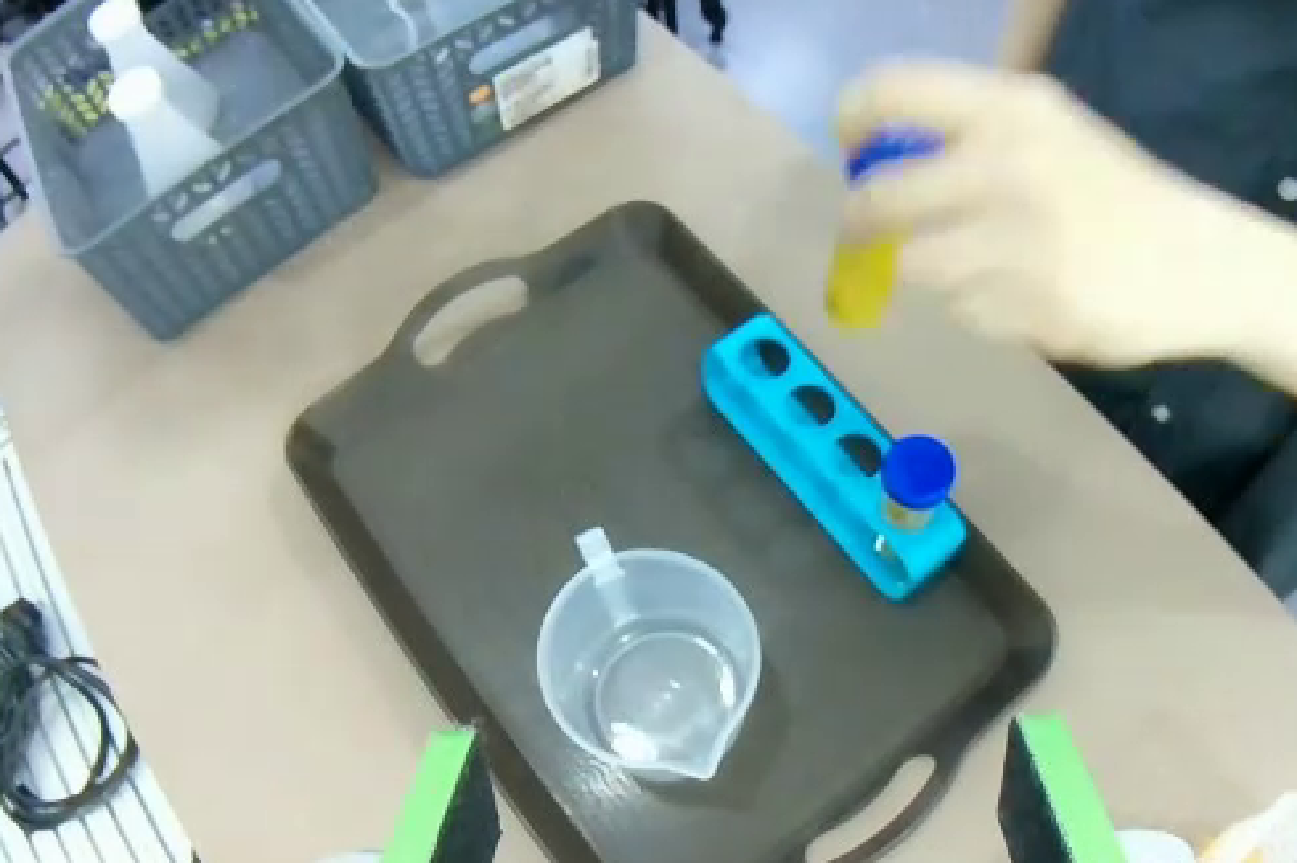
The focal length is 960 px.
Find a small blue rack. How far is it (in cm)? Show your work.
Location: (771, 390)
Opposite edges: (722, 340), (937, 570)
Size in the image = sqrt((937 - 722)^2 + (570 - 340)^2) = 315 px
Actual size ≈ 17.1 cm
Depth = focal length * actual size / size in the image = 960 * 17.1 / 315 = 52.1 cm
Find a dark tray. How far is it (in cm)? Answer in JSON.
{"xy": [453, 475], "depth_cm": 55.7}
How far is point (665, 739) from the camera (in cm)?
49.7
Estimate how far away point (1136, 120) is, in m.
0.508
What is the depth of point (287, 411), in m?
0.579
